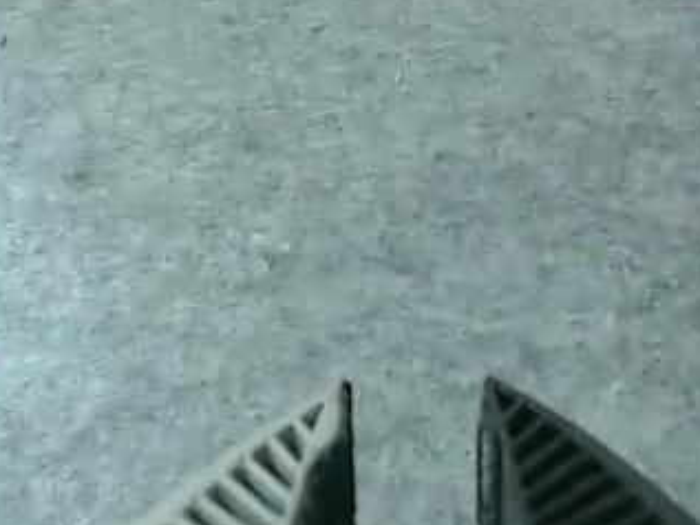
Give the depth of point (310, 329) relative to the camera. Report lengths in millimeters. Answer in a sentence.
Relative to the camera, point (310, 329) sits at a depth of 304 millimeters.
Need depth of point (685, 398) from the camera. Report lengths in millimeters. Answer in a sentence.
The estimated depth of point (685, 398) from the camera is 262 millimeters.
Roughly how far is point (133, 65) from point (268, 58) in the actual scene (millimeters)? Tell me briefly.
The 3D distance between point (133, 65) and point (268, 58) comes to 57 millimeters.
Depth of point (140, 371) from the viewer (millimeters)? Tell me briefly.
The picture puts point (140, 371) at a depth of 308 millimeters.
